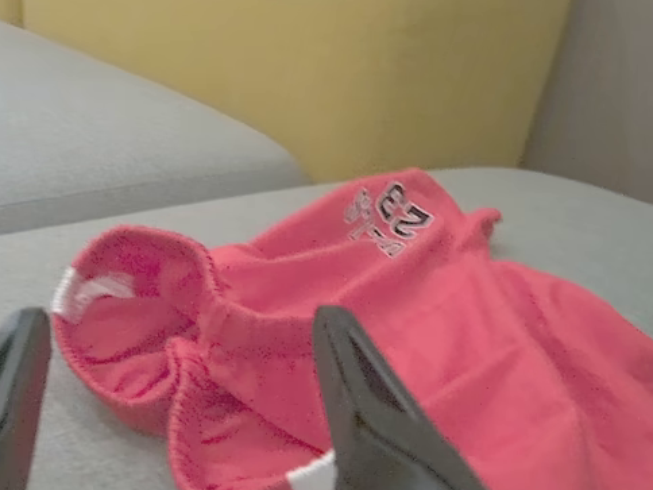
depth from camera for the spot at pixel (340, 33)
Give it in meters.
0.780 meters from the camera.
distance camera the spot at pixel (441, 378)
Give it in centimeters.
Maybe 27.8 centimeters.
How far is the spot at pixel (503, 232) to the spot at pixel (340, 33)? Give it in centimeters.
~38.0 centimeters
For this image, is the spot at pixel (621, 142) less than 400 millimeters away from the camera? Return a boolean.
false
